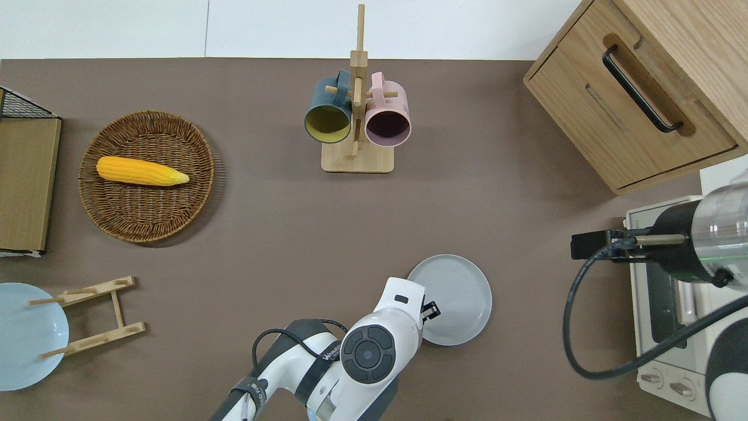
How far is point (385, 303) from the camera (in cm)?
64.4
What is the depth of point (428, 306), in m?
0.742
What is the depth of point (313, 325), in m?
0.589
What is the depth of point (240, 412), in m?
0.463
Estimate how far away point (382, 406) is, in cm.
53.1
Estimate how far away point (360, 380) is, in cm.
49.1
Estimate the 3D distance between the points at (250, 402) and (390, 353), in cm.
17.4
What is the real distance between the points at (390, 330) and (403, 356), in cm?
3.6
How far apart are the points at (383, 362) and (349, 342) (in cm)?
4.8
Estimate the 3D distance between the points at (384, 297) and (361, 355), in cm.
15.9
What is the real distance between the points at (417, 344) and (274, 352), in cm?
20.8
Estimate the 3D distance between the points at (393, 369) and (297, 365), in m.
0.137
